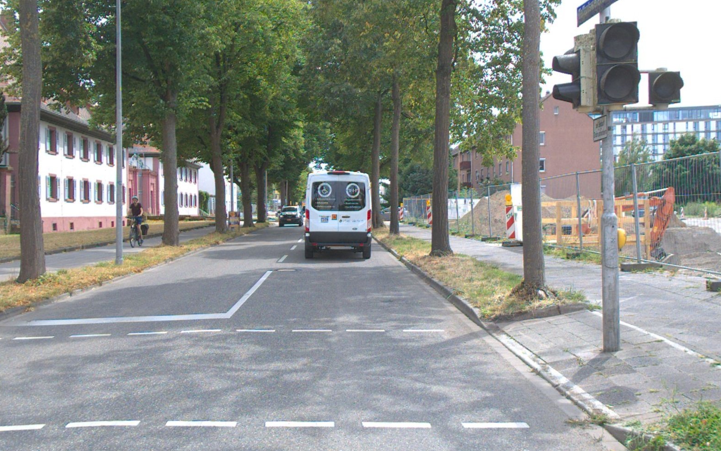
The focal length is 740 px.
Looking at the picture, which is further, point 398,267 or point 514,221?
point 514,221

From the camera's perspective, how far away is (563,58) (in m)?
7.25

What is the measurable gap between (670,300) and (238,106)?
3321cm

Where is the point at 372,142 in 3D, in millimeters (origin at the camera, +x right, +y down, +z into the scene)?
(789, -5245, 48999)

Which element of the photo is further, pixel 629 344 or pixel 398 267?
pixel 398 267

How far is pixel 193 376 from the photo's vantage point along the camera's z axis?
22.5 feet

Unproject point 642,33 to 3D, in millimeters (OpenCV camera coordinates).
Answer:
(2645, -1714, 6987)

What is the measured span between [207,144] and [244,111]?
2.78m

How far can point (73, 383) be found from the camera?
682 cm

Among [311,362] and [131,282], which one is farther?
[131,282]

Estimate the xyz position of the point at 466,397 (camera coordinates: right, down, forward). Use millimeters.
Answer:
(877, 1359, 6215)

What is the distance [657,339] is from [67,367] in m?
6.01

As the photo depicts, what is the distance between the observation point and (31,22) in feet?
46.2

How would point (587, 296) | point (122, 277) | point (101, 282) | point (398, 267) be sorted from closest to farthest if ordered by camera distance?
point (587, 296) → point (101, 282) → point (122, 277) → point (398, 267)

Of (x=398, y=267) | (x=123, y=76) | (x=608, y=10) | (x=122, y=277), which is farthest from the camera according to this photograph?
(x=123, y=76)

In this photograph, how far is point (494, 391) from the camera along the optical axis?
21.0 ft

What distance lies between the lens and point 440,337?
357 inches

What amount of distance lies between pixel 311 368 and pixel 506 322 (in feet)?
11.7

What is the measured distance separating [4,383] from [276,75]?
32.0 metres

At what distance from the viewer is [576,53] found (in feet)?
24.6

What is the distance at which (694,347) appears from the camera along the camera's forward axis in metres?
7.19

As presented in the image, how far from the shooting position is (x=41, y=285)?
14015 millimetres

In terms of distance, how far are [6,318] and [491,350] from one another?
24.6 feet
